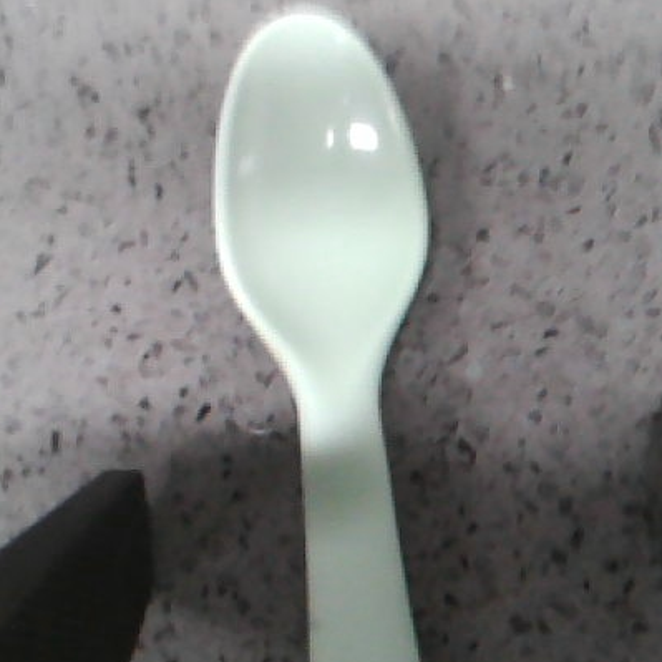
what sideways move puts the gripper in line with the small pale mint-green plastic spoon at [317, 184] in m?
0.014 to the left

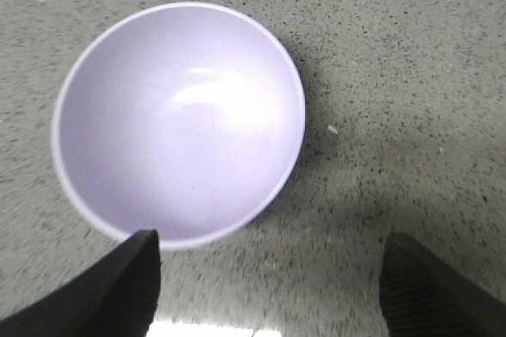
what sideways move puts the gripper in line with the bowl at [178, 126] in m?
0.061 to the left

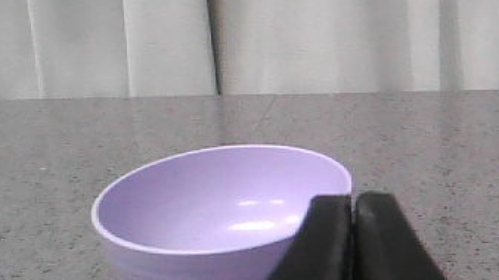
what sideways move puts the gripper in line with the bowl at [197, 227] in m?
0.088 to the left

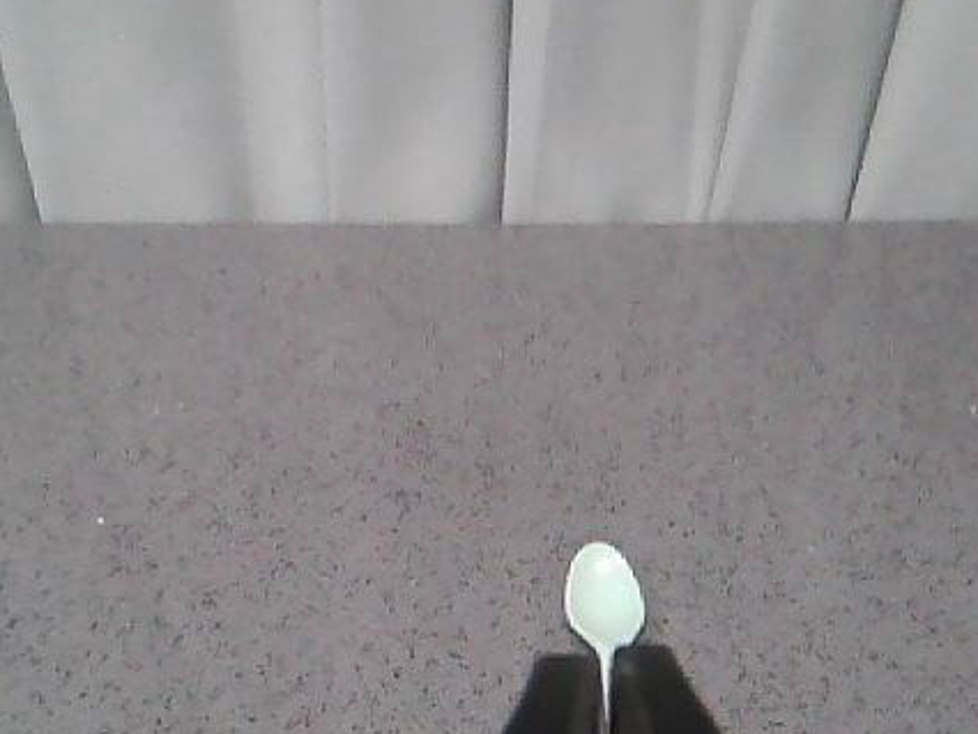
what sideways move puts the gripper in line with the spoon at [604, 592] in m?
0.009 to the right

